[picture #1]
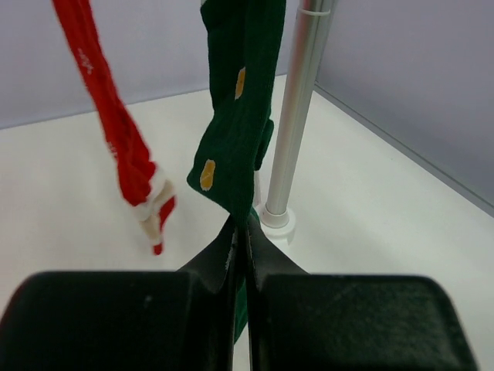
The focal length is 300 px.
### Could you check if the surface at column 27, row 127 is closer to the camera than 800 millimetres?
yes

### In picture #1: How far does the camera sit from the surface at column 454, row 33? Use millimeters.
506

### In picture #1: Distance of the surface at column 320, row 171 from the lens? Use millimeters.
482

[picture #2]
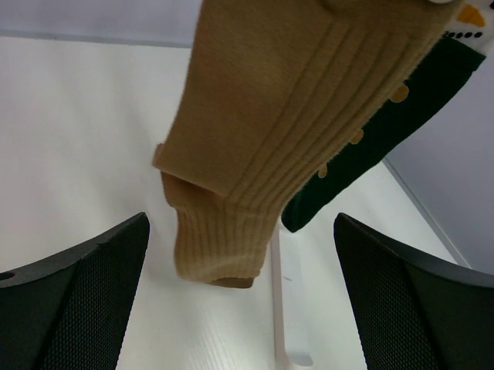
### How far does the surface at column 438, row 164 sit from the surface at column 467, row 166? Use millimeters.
50

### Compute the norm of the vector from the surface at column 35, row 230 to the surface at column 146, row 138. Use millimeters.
167

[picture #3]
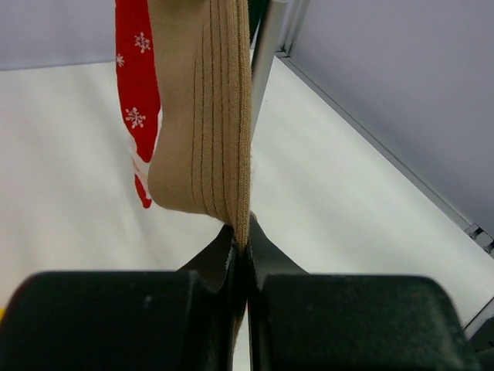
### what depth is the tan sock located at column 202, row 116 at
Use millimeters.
117

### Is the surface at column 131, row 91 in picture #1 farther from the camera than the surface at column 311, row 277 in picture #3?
yes

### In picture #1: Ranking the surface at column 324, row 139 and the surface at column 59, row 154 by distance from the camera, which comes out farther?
surface at column 324, row 139

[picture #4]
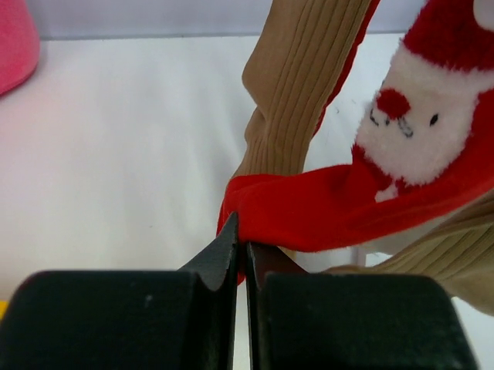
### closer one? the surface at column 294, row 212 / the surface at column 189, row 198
surface at column 294, row 212

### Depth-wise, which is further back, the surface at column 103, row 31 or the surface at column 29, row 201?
surface at column 103, row 31

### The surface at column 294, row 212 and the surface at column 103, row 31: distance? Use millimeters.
532

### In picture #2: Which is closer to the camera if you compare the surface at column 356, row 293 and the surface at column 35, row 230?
surface at column 356, row 293

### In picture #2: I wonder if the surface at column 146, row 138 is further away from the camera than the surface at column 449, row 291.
yes

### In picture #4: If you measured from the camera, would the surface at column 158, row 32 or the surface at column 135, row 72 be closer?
surface at column 135, row 72

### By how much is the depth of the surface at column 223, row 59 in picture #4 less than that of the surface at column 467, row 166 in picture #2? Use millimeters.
75

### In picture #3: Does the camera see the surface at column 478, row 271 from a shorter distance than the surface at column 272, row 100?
yes

